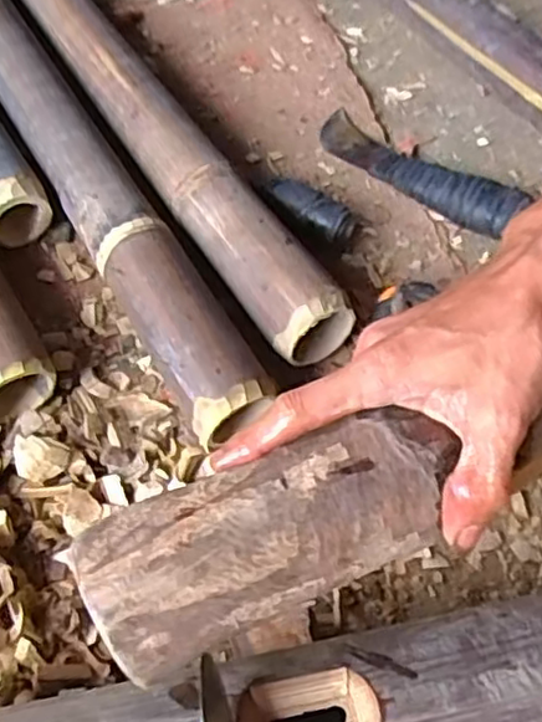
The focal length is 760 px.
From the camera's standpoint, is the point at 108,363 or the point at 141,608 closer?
the point at 141,608

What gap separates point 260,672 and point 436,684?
0.079m

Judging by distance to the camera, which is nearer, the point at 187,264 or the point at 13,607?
the point at 13,607

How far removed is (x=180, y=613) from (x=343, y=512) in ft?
0.244

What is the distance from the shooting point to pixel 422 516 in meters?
0.319

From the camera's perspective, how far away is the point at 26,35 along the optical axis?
2.117ft

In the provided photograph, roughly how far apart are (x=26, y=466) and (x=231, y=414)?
0.436 feet

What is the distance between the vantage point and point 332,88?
2.354 feet

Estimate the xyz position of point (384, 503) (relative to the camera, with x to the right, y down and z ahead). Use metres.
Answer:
(0.044, 0.057, 0.313)

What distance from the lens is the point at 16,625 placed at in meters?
0.407

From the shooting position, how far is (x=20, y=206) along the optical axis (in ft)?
1.814

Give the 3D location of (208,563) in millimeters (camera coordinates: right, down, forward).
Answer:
(-25, 78, 295)

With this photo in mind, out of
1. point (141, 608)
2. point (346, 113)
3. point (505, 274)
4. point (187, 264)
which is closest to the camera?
point (141, 608)

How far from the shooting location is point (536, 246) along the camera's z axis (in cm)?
31.8

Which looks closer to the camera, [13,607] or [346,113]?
[13,607]

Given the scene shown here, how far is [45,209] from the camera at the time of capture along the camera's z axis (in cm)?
56.3

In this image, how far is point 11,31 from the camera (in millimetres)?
639

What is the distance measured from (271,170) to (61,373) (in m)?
0.265

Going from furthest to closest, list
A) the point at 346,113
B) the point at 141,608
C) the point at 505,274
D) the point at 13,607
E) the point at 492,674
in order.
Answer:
1. the point at 346,113
2. the point at 13,607
3. the point at 492,674
4. the point at 505,274
5. the point at 141,608

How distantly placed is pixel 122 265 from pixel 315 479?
26.3 centimetres

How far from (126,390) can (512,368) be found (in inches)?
11.48

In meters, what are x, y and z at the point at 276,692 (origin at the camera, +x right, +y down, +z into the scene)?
(0.001, 0.147, 0.344)

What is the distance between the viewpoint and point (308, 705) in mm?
345
